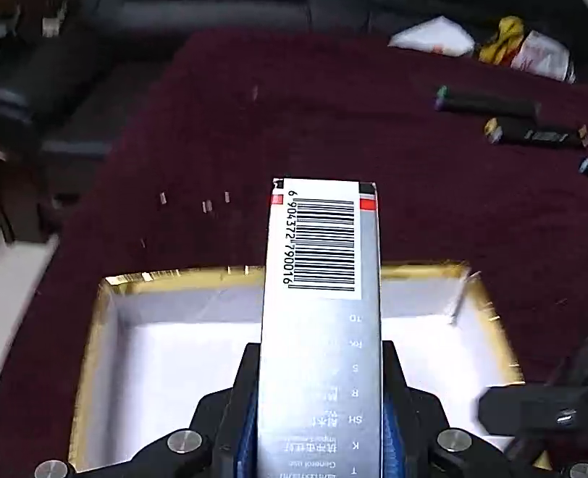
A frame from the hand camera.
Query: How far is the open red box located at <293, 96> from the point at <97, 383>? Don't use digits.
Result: No open red box in view.
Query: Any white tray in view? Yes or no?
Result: Yes.
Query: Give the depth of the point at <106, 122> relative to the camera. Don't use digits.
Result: One hundred five centimetres.
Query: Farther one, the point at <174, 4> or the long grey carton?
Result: The point at <174, 4>.
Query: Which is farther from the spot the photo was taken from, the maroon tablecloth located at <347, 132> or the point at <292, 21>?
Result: The point at <292, 21>.
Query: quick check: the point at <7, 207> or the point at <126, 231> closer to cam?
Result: The point at <126, 231>.
